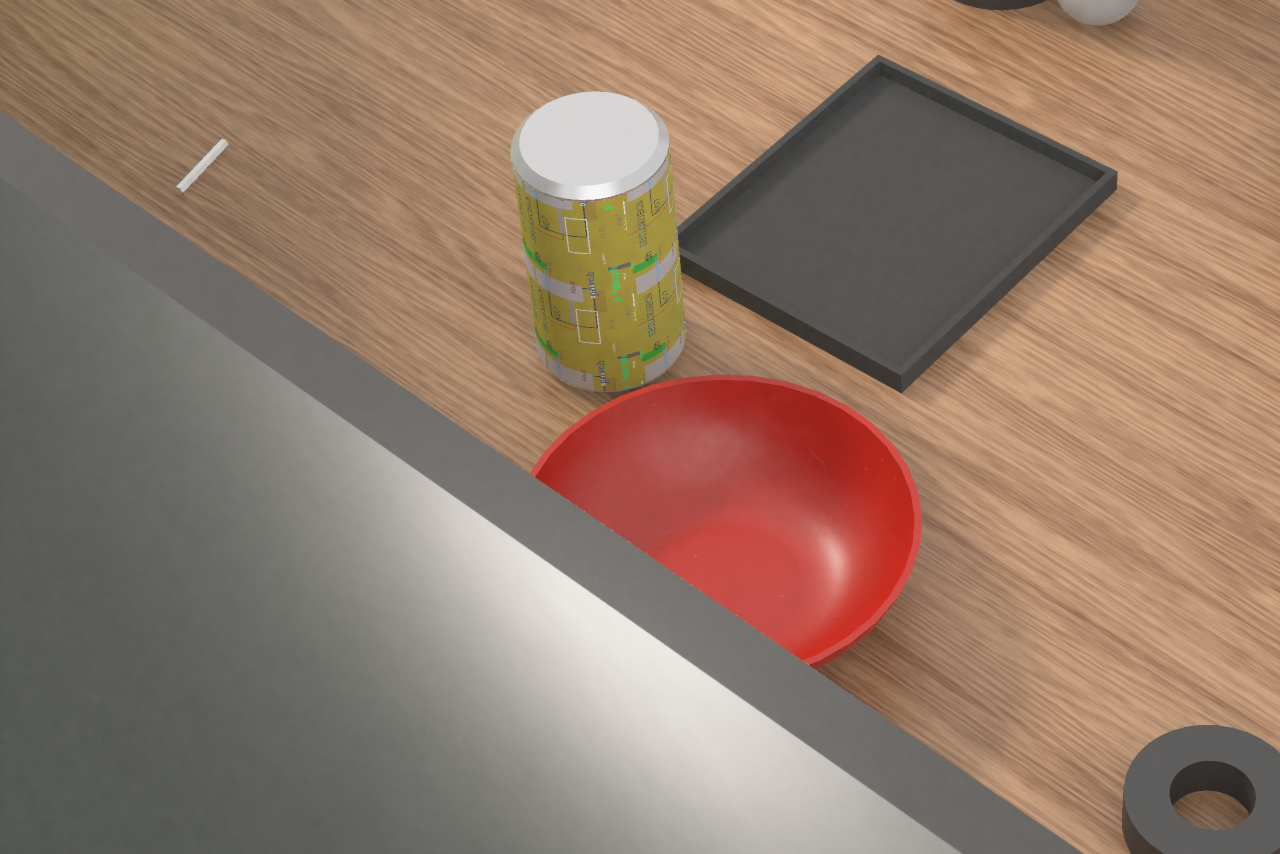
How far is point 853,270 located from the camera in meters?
1.42

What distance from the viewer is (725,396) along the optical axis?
4.357ft

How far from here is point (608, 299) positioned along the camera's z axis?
1338 millimetres

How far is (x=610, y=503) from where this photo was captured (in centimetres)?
132.1

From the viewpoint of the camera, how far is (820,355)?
1.39 meters

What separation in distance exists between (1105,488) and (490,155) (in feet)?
1.14

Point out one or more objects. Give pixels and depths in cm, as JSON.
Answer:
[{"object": "tray", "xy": [890, 220], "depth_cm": 144.1}]

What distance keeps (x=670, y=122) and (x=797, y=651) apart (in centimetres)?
33.2

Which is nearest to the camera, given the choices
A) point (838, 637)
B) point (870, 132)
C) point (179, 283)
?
point (179, 283)

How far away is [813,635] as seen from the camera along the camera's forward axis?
1.28 meters

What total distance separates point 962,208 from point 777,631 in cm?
25.9

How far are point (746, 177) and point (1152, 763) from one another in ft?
1.24

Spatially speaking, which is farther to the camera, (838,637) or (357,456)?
(838,637)

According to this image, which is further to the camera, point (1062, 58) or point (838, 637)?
point (1062, 58)

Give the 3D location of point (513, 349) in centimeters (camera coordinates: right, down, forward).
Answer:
(-5.6, -3.4, 140.6)

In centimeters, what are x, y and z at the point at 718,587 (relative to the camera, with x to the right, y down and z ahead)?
(3.2, 6.6, 130.0)

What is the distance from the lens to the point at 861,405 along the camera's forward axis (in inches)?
53.87

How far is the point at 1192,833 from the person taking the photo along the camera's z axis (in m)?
1.18
